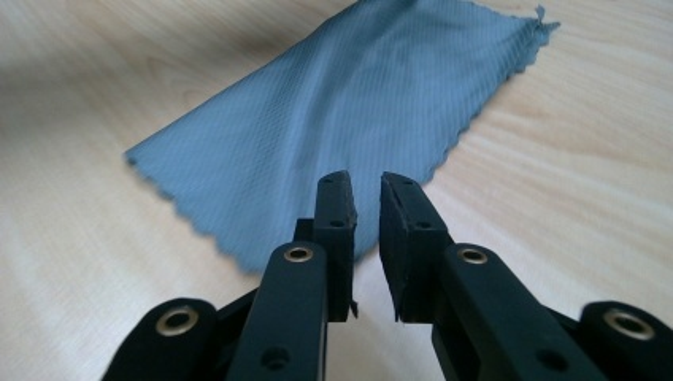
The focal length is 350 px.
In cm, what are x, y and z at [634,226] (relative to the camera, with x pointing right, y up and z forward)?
(12.7, -1.5, 14.6)

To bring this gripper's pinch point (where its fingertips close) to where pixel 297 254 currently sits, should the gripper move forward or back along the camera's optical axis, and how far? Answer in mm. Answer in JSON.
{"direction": "back", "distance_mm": 40}

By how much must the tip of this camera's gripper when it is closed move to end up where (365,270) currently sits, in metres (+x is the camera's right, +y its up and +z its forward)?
(0.003, -0.025, 0.023)

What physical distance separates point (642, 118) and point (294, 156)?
188mm

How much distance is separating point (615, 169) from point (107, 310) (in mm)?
229

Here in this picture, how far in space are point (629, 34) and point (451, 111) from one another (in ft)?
0.53

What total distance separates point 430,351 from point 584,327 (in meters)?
0.07

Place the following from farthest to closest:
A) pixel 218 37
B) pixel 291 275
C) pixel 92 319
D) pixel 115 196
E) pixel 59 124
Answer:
pixel 218 37, pixel 59 124, pixel 115 196, pixel 92 319, pixel 291 275

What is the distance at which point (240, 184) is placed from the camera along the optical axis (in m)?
0.16

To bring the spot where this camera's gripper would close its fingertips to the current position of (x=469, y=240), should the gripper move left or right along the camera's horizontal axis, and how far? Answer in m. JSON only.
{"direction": "right", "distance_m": 0.046}

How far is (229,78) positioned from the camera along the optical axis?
205mm

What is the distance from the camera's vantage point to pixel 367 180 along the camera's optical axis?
158 millimetres

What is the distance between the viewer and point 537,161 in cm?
16.8

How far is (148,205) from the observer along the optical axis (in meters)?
0.15

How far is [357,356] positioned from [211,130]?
0.13 meters

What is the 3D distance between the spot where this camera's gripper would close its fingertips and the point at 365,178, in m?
0.05

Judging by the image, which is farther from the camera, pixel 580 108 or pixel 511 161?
pixel 580 108

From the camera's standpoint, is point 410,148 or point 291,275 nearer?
point 291,275

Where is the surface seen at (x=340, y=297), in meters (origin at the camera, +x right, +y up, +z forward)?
(0.001, -0.024, 0.078)

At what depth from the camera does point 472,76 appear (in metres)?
0.20

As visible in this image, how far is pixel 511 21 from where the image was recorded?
0.24m

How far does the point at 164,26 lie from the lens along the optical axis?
23.9cm

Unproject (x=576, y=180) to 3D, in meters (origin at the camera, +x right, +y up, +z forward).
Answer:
(0.113, 0.005, 0.161)

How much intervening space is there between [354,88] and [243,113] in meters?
0.06

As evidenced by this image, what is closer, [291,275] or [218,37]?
[291,275]

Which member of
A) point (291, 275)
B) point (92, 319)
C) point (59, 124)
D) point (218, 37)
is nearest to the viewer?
point (291, 275)

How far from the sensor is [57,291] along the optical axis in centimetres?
13.0
